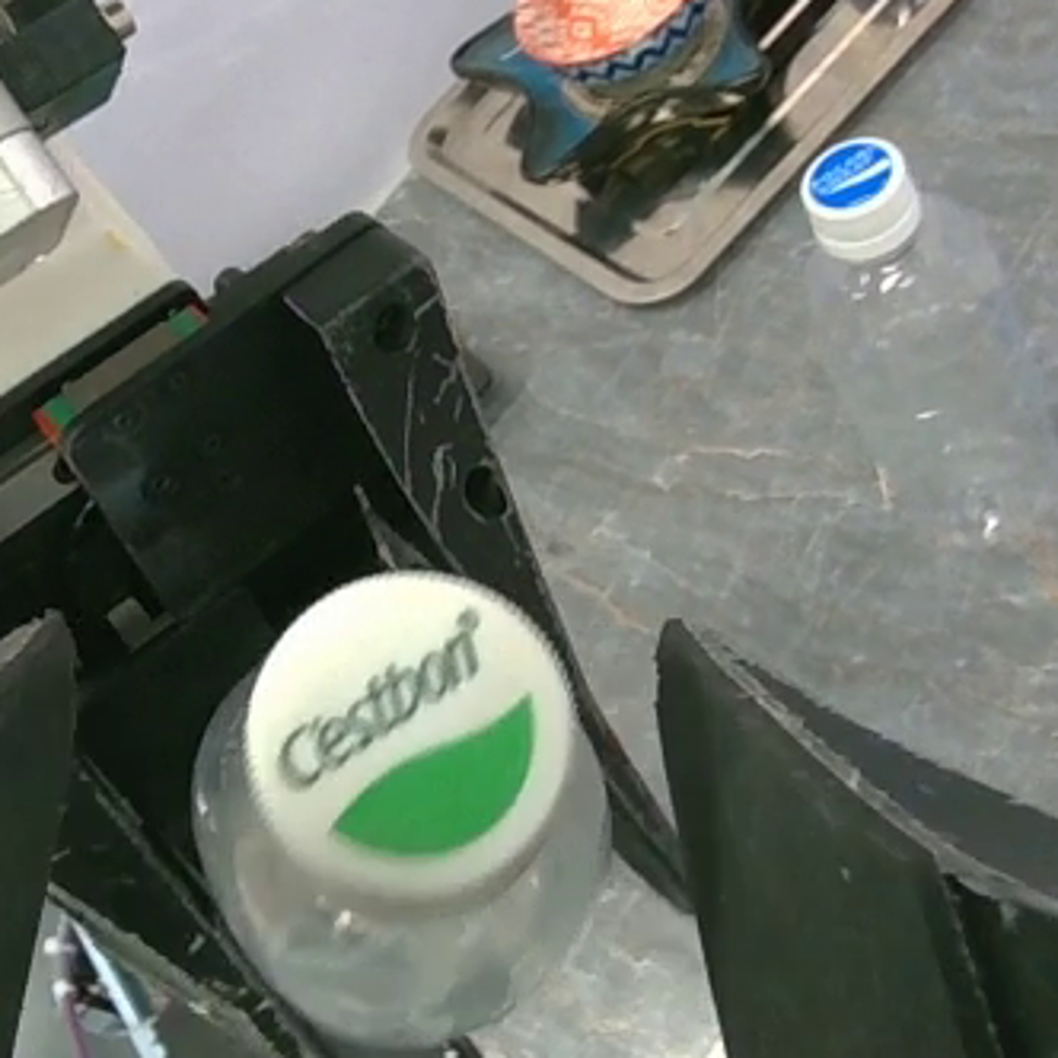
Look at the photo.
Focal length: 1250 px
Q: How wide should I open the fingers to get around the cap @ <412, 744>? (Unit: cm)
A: 3.1
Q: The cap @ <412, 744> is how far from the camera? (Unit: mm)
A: 121
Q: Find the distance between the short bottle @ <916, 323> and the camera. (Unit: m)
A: 0.390
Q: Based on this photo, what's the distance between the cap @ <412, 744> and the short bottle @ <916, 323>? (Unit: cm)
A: 32.4
